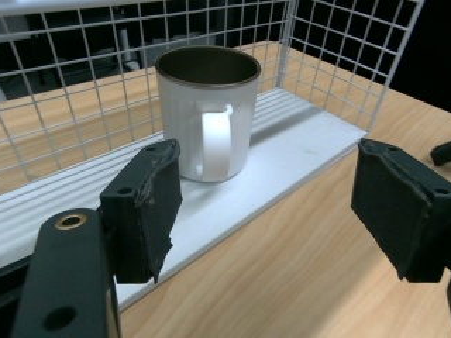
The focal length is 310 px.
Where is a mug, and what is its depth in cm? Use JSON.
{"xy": [209, 111], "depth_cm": 22.0}
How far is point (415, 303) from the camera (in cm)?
23.6
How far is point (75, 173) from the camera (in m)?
0.282
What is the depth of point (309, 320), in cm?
21.7
